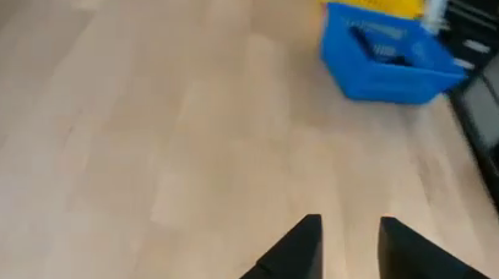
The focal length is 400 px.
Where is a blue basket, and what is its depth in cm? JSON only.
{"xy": [373, 80], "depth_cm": 40.3}
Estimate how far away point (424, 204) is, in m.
0.35
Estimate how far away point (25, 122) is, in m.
0.25
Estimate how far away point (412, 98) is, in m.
0.45
